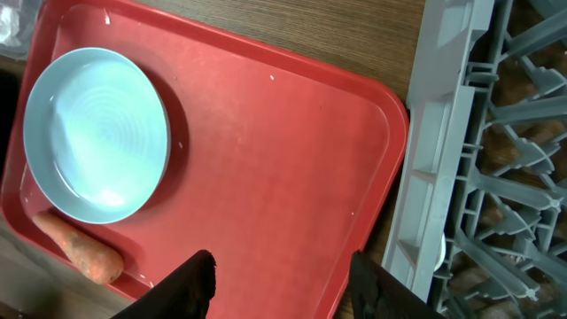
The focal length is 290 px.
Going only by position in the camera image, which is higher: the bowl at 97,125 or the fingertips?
The bowl at 97,125.
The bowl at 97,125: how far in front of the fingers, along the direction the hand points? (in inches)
9.1 inches.
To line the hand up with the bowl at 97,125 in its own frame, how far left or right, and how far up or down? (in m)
0.205 meters left, 0.027 meters down.
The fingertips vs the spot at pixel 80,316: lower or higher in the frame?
Higher.
